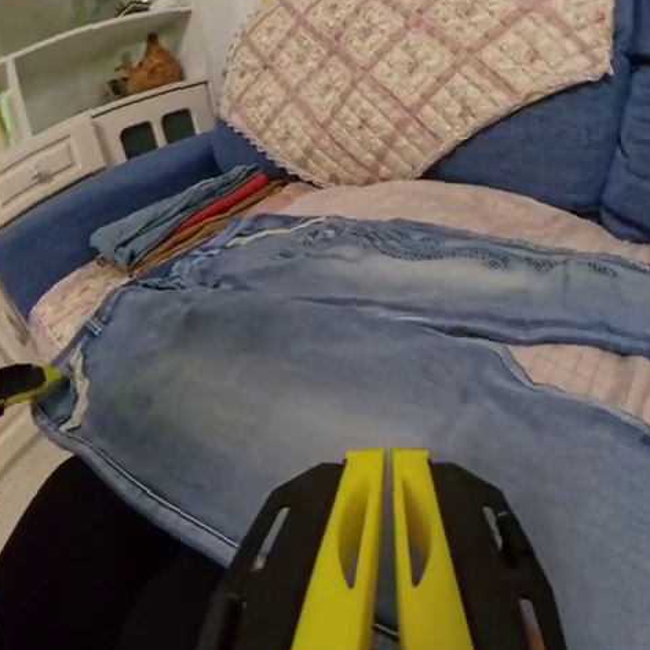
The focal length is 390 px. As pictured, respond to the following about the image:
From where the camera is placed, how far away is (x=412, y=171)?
87.1cm

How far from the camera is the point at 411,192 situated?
0.836 meters

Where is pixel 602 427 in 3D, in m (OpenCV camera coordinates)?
(0.227, 0.070, 0.258)

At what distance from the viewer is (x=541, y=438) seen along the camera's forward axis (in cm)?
26.6

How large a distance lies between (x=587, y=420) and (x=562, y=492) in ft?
0.250

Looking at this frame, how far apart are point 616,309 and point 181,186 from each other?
1.315 meters

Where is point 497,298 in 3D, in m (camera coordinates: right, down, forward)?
(0.211, -0.043, 0.465)

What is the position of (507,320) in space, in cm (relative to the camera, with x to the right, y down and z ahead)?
(20.3, -1.4, 41.6)

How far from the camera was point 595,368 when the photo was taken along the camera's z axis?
327 millimetres

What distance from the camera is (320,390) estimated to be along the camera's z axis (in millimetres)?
374

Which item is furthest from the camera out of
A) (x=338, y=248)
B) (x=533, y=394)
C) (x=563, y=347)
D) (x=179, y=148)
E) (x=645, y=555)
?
(x=179, y=148)

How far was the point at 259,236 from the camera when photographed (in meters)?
0.826

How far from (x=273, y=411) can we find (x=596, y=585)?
12.22 inches

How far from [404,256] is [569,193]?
0.391 meters

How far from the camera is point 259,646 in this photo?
53 millimetres

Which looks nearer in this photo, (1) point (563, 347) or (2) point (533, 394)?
(2) point (533, 394)

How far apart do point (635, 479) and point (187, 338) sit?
509 mm

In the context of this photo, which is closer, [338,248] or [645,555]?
[645,555]

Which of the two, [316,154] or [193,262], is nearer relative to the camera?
[193,262]

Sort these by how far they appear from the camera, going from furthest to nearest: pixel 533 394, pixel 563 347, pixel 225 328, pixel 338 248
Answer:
1. pixel 338 248
2. pixel 225 328
3. pixel 563 347
4. pixel 533 394

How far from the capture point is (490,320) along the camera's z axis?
42.2 cm

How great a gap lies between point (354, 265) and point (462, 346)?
0.950 feet

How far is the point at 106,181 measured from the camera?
1.217 m
